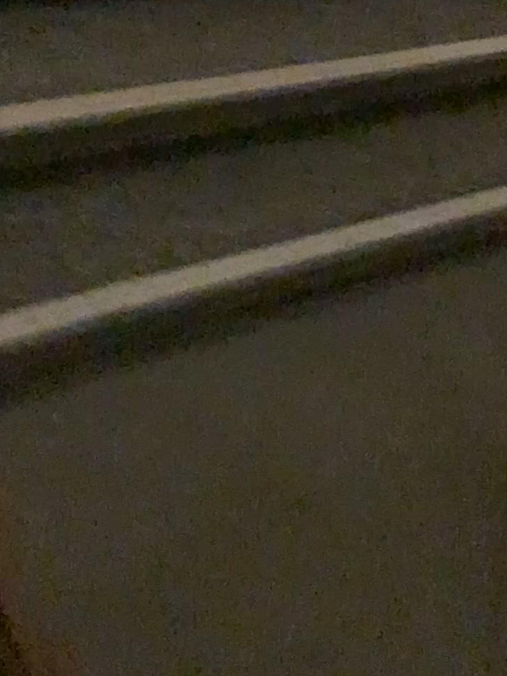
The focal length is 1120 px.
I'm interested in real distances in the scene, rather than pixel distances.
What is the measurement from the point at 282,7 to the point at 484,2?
57cm

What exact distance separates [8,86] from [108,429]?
0.61 meters

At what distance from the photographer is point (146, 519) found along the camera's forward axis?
5.78 feet

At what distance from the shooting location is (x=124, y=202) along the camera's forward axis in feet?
6.57

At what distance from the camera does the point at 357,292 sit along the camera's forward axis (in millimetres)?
2212

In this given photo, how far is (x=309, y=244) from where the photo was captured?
207cm

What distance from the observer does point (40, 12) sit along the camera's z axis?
6.70 ft

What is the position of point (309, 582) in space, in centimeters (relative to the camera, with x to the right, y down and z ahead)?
(9, 38, 178)

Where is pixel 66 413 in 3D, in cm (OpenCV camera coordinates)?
(-30, 12, 184)

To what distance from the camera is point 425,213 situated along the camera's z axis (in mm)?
2232

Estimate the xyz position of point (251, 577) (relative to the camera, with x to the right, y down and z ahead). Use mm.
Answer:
(-3, 362, 1756)

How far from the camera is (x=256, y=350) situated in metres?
2.05

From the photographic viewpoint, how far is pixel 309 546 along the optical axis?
1.82m

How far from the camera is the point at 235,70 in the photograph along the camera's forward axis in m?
2.12
